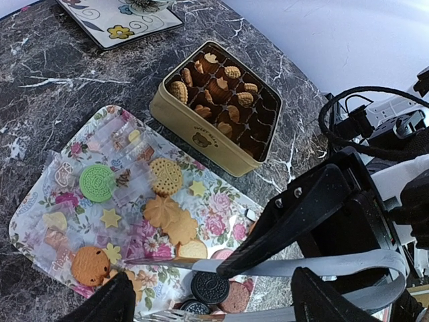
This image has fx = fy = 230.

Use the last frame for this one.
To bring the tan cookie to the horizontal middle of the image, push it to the right.
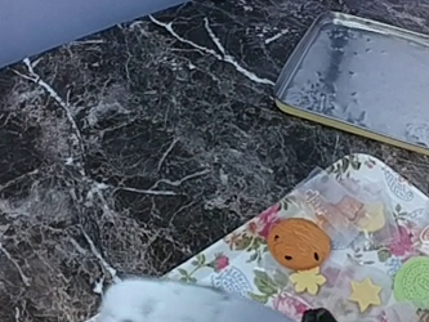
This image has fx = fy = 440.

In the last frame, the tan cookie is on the right.
